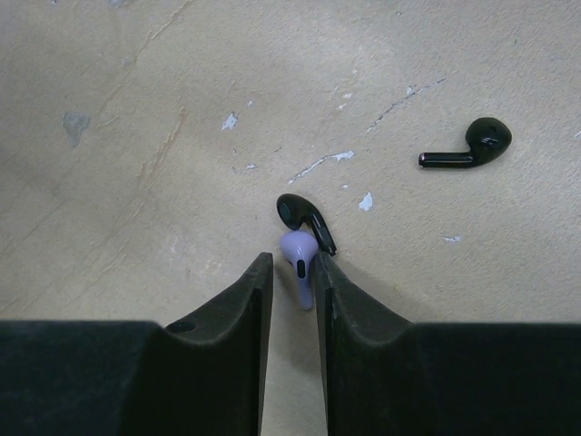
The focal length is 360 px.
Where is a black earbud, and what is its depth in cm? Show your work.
Pixel: (297, 211)
Edge pixels: (277, 200), (331, 235)
Apparent size = √((331 - 277)² + (235 - 200)²) = 64 px
True size ≈ 2.7 cm
Depth = focal length · true size / apparent size = 360 · 2.7 / 64 = 15.2 cm
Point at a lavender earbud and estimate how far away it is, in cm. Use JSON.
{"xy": [300, 245], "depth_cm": 14.7}
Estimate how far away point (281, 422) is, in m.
0.159
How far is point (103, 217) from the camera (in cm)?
17.8
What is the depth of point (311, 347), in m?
0.155
